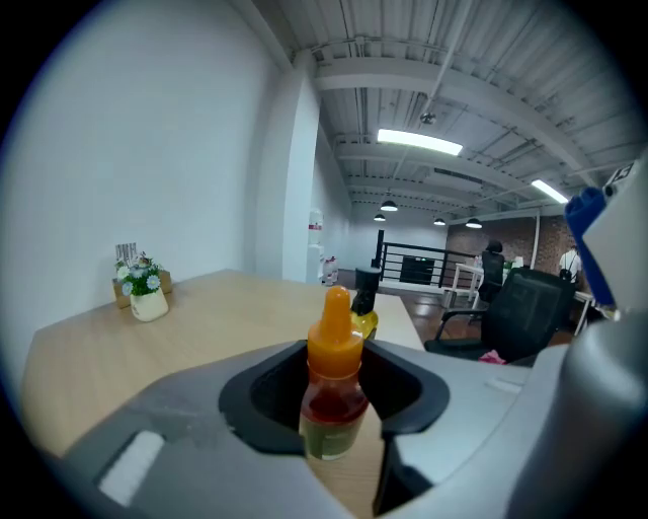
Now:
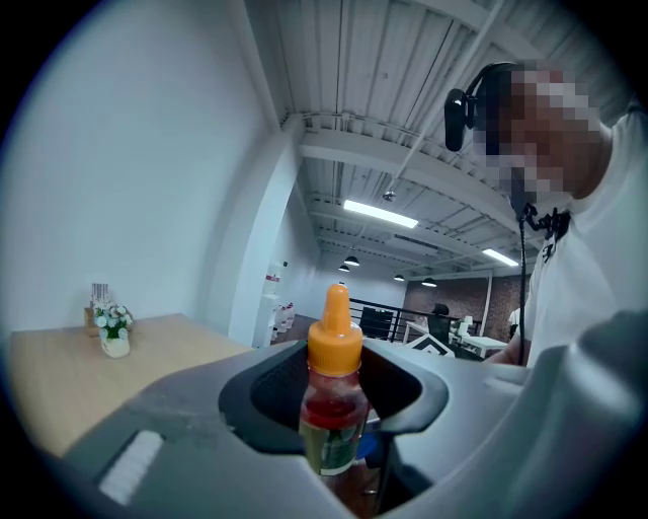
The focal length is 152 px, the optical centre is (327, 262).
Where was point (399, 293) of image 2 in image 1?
[440, 239]
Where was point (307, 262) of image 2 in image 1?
[340, 215]
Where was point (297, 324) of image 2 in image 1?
[341, 278]
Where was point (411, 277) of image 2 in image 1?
[452, 220]
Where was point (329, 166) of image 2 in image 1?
[351, 100]
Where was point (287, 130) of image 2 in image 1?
[299, 66]
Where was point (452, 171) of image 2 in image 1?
[489, 89]
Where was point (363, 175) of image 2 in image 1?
[392, 103]
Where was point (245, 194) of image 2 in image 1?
[271, 134]
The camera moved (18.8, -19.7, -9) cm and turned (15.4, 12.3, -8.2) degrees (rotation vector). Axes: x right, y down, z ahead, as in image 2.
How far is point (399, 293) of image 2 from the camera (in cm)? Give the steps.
Match in image 1: (440, 239)
Lens distortion: too large to triangulate
Estimated depth ≈ 447.0 cm
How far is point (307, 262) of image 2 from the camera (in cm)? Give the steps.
Match in image 1: (340, 215)
Lens distortion: small
With the camera's turn undone = (340, 215) rotated by (-15.4, -12.3, 8.2) degrees = (311, 257)
Parallax in y = 257 - 262 = -5 px, too small to triangulate
Estimated depth ≈ 426.2 cm
